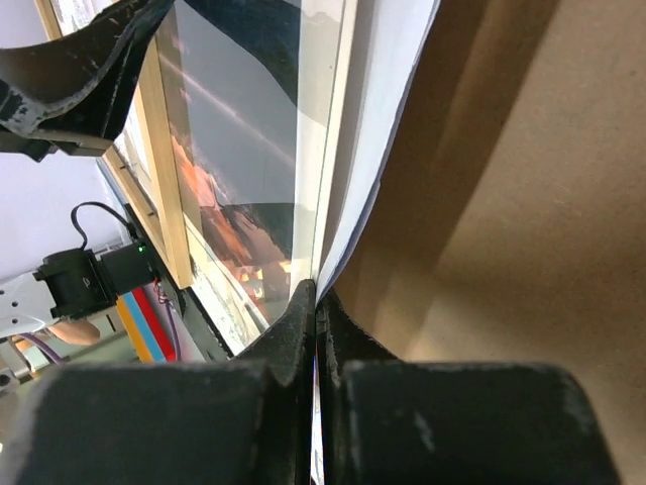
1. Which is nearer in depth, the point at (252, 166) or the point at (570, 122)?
the point at (570, 122)
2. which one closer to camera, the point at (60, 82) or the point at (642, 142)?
the point at (642, 142)
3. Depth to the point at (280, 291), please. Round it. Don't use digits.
twenty-three centimetres
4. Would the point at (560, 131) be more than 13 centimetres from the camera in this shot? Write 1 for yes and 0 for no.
0
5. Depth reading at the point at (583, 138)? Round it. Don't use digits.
seven centimetres
